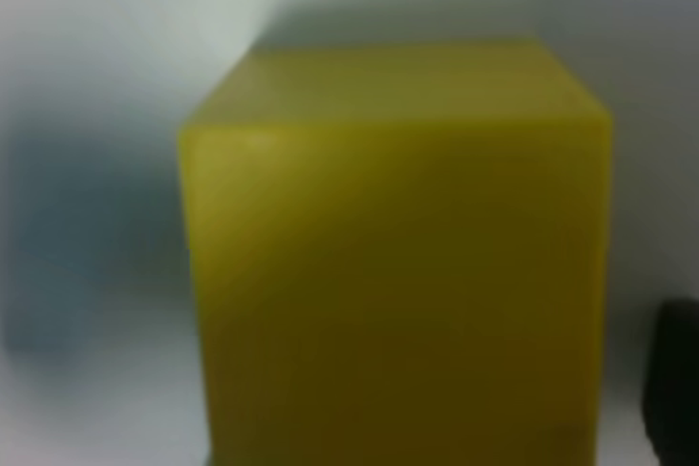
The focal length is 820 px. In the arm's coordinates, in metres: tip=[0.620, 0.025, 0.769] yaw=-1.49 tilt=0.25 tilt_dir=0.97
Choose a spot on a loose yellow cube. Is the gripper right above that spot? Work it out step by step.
Loose yellow cube: pixel (398, 249)
Spot straight below the gripper: (296, 347)
Offset right in the picture ≈ 0.014 m
Offset up in the picture ≈ 0.024 m
Picture right, in the arm's axes = (cos(yaw), sin(yaw)) = (cos(-1.49), sin(-1.49)) = (0.081, -0.997)
Picture up, in the arm's axes = (-sin(yaw), cos(yaw)) = (0.997, 0.081)
Move = offset right × picture right + offset up × picture up = 0.014 × (0.081, -0.997) + 0.024 × (0.997, 0.081) = (0.025, -0.012) m
New position = tip + move = (0.620, 0.025) + (0.025, -0.012) = (0.645, 0.013) m
Length of the move = √(0.025² + (-0.012)²) = 0.028 m
Lined up (within 0.02 m)? 0.028 ≥ 0.02, so no
